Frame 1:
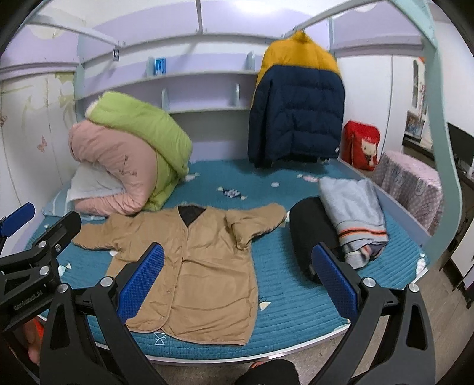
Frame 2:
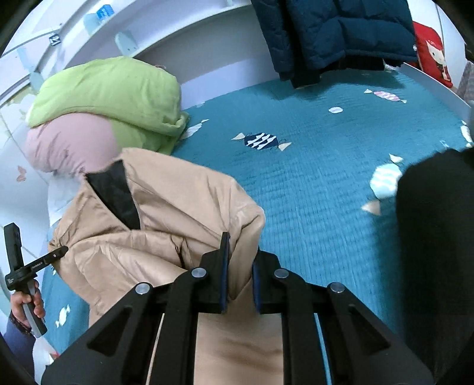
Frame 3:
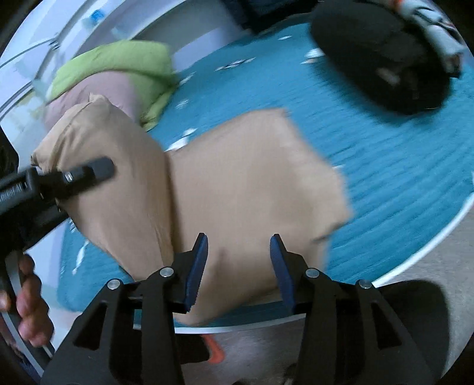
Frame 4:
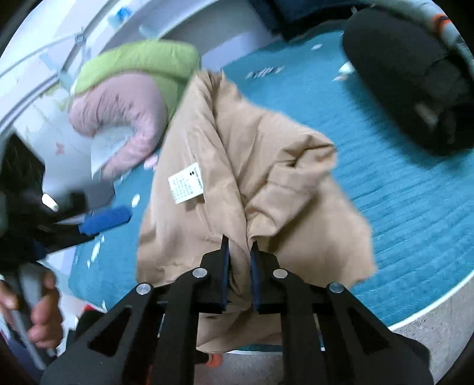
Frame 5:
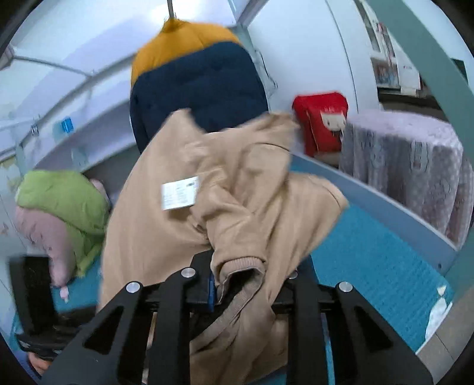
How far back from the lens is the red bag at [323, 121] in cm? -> 93.8 cm
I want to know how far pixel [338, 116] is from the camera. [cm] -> 91.0 cm
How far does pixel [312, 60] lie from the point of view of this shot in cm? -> 97.4 cm
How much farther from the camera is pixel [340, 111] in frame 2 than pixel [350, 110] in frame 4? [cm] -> 21.5 cm
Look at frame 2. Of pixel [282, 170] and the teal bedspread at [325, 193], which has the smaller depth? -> the teal bedspread at [325, 193]
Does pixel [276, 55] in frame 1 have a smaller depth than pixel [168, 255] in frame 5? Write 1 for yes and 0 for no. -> 0
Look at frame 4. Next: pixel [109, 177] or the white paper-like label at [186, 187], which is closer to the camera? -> the white paper-like label at [186, 187]
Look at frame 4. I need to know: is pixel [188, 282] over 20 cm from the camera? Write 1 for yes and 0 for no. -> 0
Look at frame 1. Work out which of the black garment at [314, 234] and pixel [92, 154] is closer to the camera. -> the black garment at [314, 234]
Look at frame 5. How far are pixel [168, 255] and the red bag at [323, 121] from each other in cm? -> 110.5 cm
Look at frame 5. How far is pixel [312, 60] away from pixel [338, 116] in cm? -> 50.0 cm
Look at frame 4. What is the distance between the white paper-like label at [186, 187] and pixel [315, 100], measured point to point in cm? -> 32.0 cm
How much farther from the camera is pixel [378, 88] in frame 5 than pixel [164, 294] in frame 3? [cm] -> 98.4 cm
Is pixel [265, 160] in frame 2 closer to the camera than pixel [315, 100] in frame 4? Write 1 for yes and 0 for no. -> 0
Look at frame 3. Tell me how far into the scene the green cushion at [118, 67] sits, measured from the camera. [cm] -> 45.2 cm
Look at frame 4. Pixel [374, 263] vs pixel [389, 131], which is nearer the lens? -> pixel [374, 263]
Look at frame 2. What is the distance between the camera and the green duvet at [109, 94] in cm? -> 37.4 cm
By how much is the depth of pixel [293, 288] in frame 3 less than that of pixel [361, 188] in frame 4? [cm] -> 11.0 cm
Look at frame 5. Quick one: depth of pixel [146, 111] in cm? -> 61.7 cm
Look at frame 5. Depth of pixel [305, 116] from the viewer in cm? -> 100.2 cm
